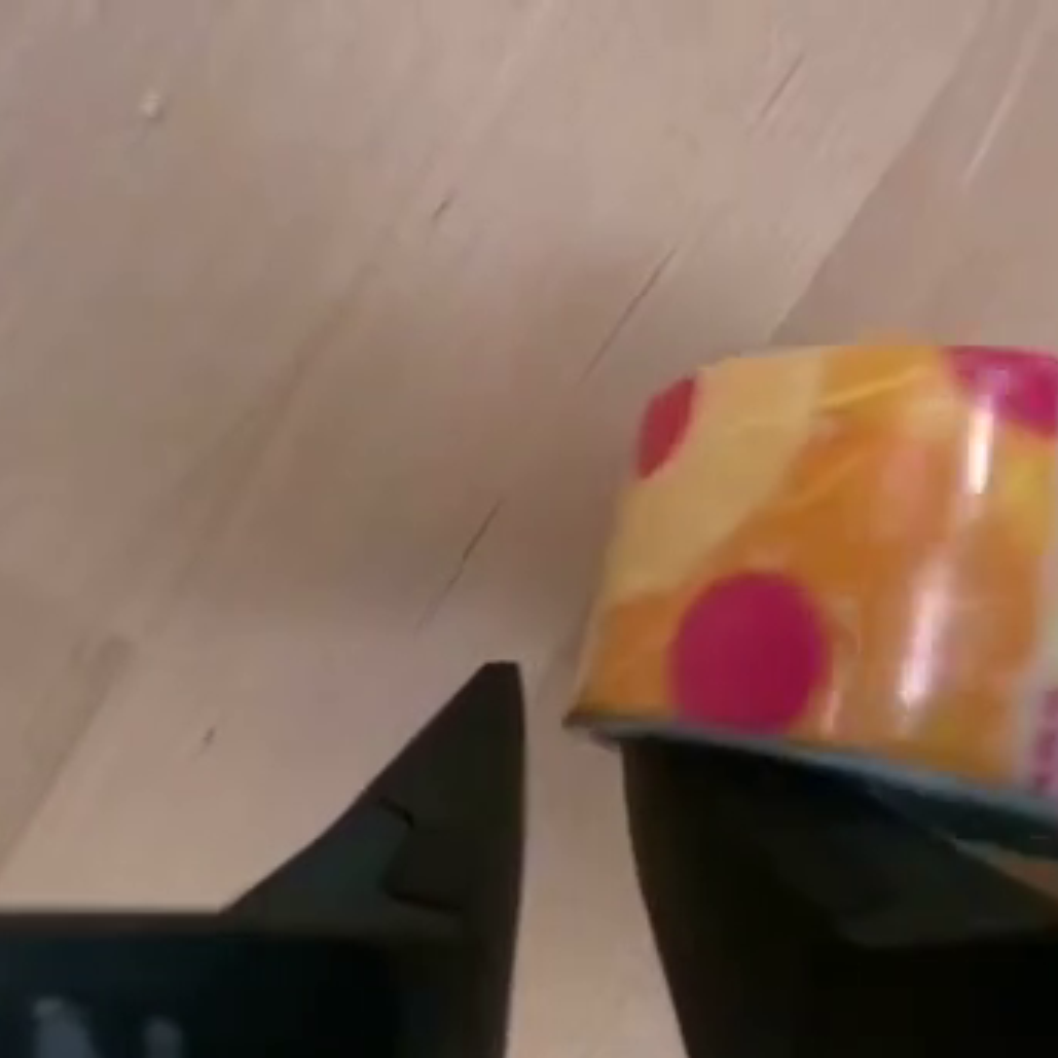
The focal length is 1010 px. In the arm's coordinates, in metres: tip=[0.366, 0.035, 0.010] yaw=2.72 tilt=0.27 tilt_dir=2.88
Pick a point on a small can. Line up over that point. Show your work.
Small can: pixel (957, 603)
Going straight down, the gripper lands at: (494, 642)
Offset right in the picture ≈ 0.015 m
Offset up in the picture ≈ 0.027 m
Picture right, in the arm's axes = (cos(yaw), sin(yaw)) = (cos(2.72), sin(2.72)) = (-0.912, 0.409)
Picture up, in the arm's axes = (-sin(yaw), cos(yaw)) = (-0.409, -0.912)
Move = offset right · picture right + offset up · picture up = 0.015 · (-0.912, 0.409) + 0.027 · (-0.409, -0.912) = (-0.025, -0.018) m
Target = tip + move = (0.366, 0.035) + (-0.025, -0.018) = (0.341, 0.017) m
Distance to move = √((-0.025)² + (-0.018)²) = 0.031 m
Lined up to begin with (within 0.02 m)? 0.031 ≥ 0.02, so no
